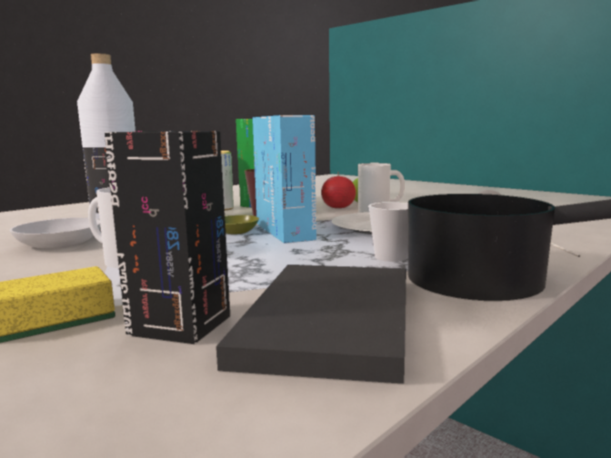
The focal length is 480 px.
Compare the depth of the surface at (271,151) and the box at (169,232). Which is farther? the surface at (271,151)
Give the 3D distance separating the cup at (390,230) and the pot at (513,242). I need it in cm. 19 cm
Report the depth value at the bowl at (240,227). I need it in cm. 84 cm
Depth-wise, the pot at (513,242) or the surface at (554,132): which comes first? the pot at (513,242)
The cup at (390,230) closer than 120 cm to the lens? yes
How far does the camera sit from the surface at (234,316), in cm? 49 cm
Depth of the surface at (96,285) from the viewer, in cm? 48 cm
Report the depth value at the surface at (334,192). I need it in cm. 107 cm
